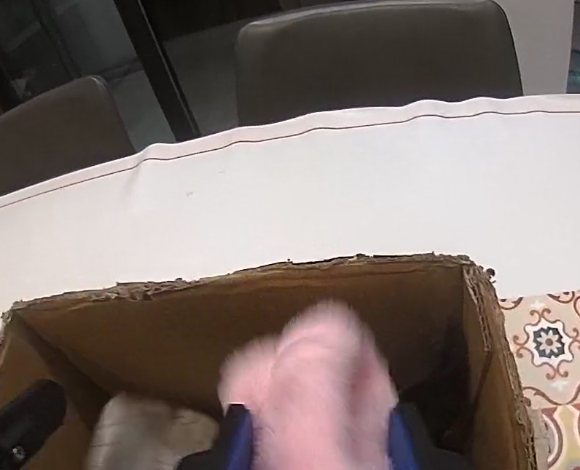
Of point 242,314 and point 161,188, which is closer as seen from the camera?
point 242,314

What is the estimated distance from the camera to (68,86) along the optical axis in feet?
2.009

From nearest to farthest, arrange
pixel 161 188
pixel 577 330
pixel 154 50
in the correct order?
pixel 577 330
pixel 161 188
pixel 154 50

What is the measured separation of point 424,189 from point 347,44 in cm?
24.7

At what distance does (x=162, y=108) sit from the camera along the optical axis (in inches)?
63.00

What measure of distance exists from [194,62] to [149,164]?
253.4cm

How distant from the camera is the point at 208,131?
2098mm

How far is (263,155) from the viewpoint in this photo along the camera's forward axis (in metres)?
0.523

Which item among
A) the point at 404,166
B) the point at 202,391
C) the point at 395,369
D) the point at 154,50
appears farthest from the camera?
the point at 154,50

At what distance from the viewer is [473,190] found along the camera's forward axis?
1.318ft

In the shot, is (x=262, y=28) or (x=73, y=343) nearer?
(x=73, y=343)

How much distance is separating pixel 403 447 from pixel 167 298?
12.7 cm

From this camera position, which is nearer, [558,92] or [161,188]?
[161,188]

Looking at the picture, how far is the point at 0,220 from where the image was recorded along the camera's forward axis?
621 mm

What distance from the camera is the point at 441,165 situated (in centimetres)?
43.8

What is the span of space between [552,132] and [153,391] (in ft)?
1.562

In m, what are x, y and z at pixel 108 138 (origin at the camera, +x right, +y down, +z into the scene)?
(-0.272, -0.151, 0.630)

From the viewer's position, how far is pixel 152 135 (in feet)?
5.681

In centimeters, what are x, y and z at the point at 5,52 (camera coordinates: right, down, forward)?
(-113.9, -77.2, 143.8)

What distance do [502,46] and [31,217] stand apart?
2.258 ft

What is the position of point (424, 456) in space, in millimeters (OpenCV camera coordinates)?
(30, 50, 89)

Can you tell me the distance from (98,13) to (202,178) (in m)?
1.249

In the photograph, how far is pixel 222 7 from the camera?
309.5 cm
